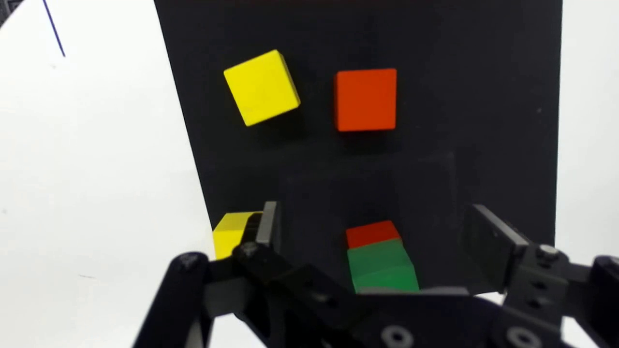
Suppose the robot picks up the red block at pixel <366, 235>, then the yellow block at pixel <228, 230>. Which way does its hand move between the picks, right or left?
left

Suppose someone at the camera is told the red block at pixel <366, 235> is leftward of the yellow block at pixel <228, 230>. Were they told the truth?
no

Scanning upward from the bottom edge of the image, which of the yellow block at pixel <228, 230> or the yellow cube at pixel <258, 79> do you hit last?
the yellow cube

